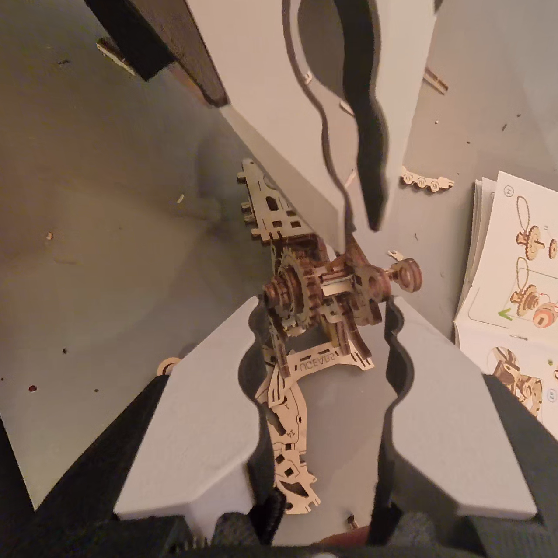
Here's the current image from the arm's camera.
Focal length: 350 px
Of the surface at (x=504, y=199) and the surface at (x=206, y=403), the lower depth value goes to the surface at (x=206, y=403).
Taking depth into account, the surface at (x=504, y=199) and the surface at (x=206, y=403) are 190 mm apart.
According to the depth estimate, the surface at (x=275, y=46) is 94 mm from the camera.
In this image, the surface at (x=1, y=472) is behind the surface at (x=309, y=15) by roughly 22 mm.
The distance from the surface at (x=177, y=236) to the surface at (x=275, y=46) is 104 mm.
